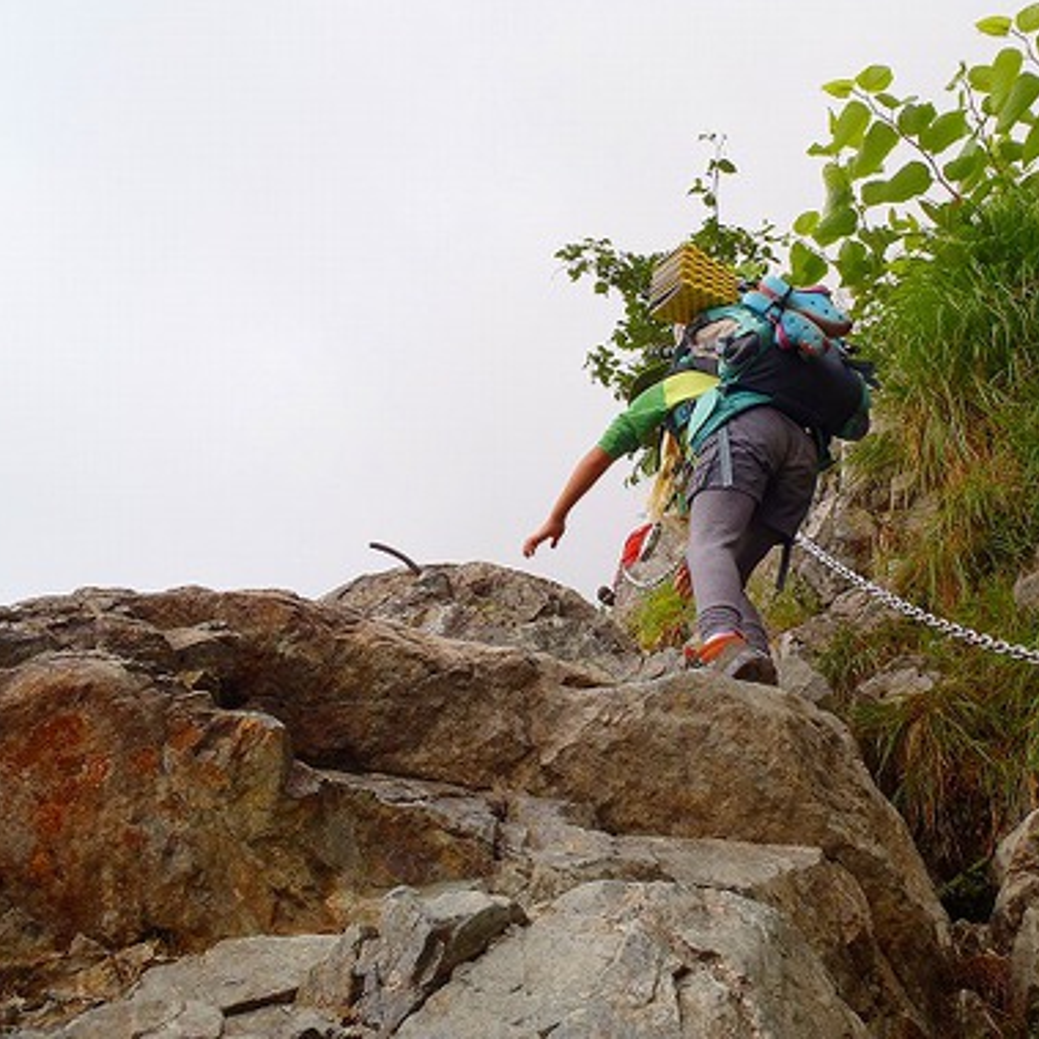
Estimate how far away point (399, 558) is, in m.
5.217
